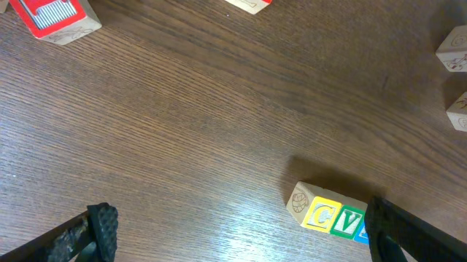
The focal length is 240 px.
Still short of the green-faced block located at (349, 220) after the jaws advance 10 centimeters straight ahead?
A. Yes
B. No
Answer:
B.
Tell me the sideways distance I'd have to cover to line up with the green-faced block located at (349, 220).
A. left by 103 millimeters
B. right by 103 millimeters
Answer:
B.
